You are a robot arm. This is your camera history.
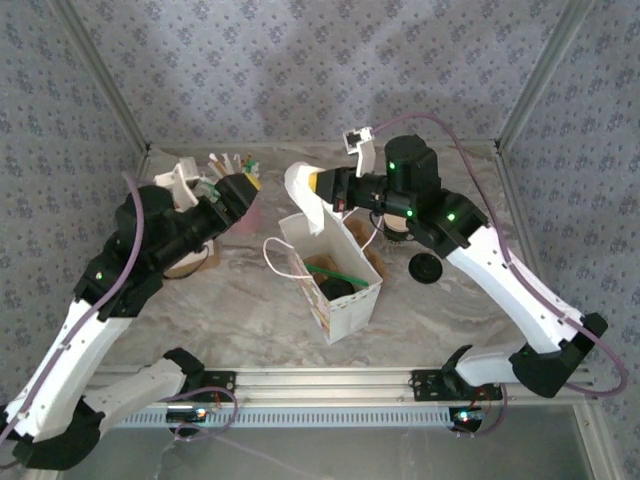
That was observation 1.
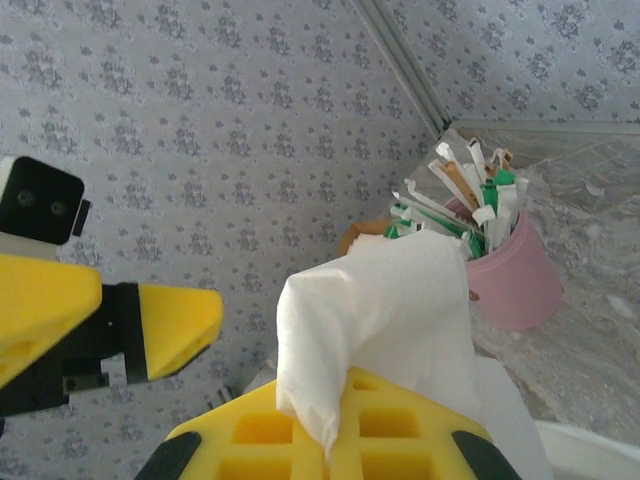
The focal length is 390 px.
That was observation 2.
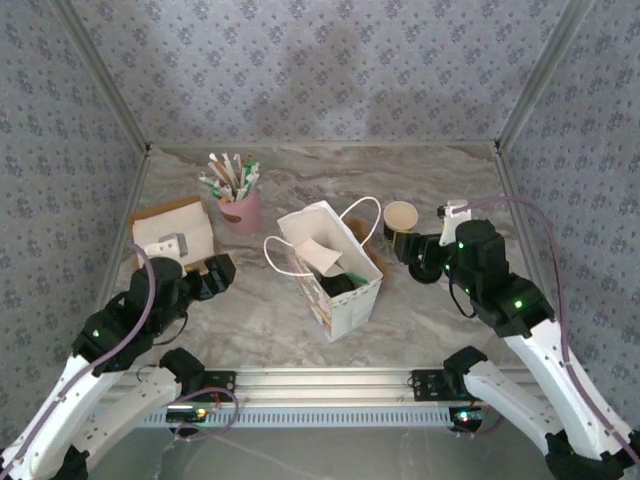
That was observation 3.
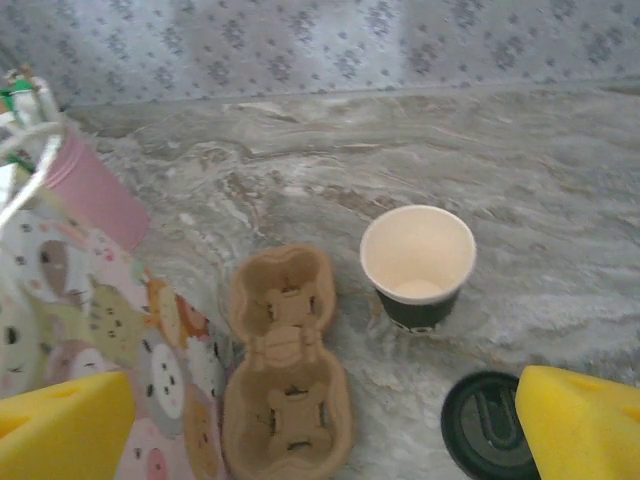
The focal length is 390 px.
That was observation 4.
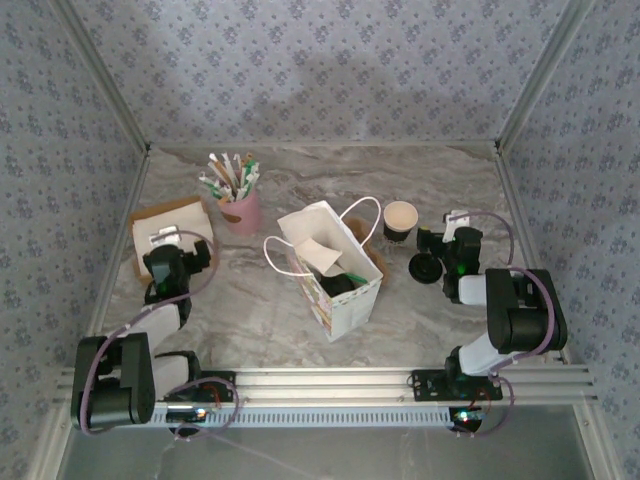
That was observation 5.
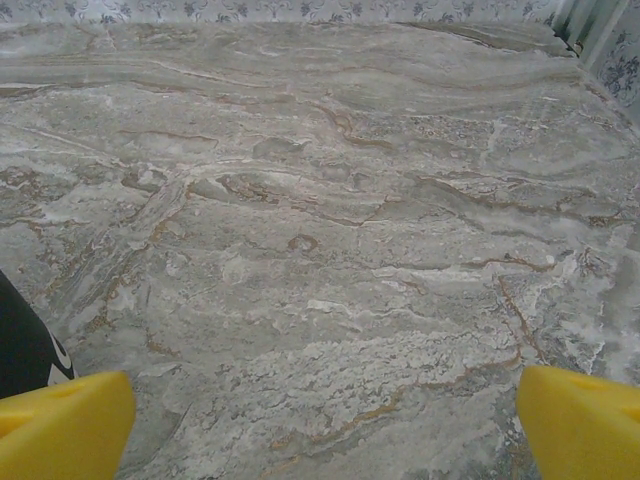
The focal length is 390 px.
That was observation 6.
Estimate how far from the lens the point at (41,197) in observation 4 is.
20.8 cm

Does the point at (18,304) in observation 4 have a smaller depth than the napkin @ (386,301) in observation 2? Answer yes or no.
No

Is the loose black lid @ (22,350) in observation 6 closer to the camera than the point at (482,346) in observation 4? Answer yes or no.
Yes

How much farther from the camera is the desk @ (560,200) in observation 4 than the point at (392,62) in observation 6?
11.1 cm

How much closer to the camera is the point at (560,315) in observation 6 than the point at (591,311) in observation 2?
27.1 cm

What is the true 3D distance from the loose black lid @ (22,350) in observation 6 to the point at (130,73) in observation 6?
26.0 cm

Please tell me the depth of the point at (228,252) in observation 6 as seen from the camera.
19.4 cm

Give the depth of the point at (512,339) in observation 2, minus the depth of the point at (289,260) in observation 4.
7.8 cm

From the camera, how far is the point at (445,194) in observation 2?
70.9 cm

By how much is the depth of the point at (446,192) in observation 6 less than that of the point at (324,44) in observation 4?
37.2 cm

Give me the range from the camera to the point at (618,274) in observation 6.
19.0 cm

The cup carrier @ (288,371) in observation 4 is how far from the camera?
34.6 cm

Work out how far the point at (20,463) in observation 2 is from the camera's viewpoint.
62.3 cm

